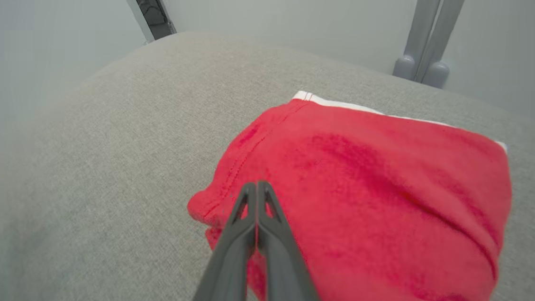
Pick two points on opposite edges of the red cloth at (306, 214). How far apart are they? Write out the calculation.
Physical size ~ 15.3 cm
Endpoints: (199, 192), (498, 254)
Apparent size = sqrt((498 - 199)**2 + (254 - 192)**2) = 305 px
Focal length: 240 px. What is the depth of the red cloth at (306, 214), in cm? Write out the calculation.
Distance from the camera = focal length * physical size / apparent size = 240 * 15.3 / 305 = 12.0 cm
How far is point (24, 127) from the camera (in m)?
0.38
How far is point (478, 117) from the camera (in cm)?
20.4
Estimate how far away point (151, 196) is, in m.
0.21
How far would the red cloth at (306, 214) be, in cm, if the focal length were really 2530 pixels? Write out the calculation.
Distance from the camera = focal length * physical size / apparent size = 2530 * 15.3 / 305 = 126.9 cm
